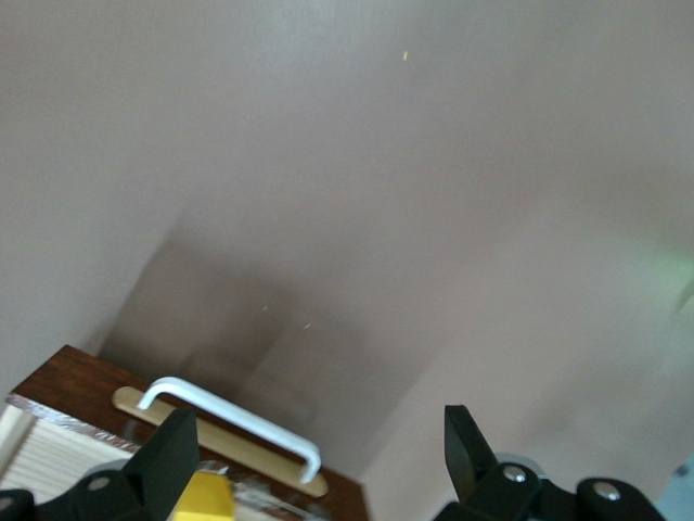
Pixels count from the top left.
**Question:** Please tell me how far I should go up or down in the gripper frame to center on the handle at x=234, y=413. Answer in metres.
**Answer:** It's 0.091 metres down in the gripper's frame.

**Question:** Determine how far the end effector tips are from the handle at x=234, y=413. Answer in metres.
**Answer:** That's about 0.223 metres.

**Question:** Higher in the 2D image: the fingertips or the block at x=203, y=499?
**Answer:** The fingertips are higher in the 2D image.

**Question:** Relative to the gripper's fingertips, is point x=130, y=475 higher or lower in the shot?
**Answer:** Point x=130, y=475 is lower in the shot.

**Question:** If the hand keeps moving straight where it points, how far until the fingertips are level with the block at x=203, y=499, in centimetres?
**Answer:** 18.7 centimetres.

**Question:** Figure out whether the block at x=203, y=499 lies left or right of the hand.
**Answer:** left

